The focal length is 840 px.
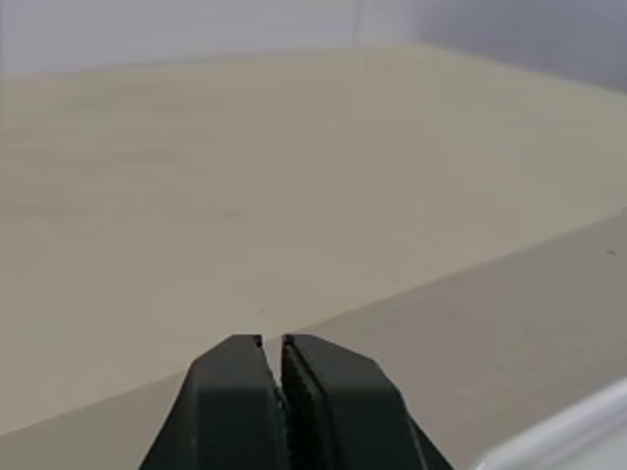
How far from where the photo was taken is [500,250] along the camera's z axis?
16.96 inches

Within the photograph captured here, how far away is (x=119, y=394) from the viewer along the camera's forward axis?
0.249 m

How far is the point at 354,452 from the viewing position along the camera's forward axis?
0.229 ft

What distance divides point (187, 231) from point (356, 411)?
0.319m

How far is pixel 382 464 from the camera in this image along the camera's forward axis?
0.226 ft

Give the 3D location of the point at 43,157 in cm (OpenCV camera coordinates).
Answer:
(-15.0, -4.3, 45.9)

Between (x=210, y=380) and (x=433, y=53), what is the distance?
2.986ft

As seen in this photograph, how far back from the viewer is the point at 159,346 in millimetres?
283

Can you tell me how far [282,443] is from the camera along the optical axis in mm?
72

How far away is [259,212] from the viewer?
0.427 metres

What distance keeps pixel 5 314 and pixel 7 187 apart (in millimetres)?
136

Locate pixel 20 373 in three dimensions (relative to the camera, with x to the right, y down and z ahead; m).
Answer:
(-0.091, 0.043, 0.250)

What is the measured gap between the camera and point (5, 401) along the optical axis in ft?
0.771

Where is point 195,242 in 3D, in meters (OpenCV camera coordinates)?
(-0.054, 0.004, 0.377)

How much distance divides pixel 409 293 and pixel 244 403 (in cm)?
29.3

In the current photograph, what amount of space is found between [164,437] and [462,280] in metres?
0.322

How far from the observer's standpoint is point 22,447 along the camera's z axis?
21.6 centimetres
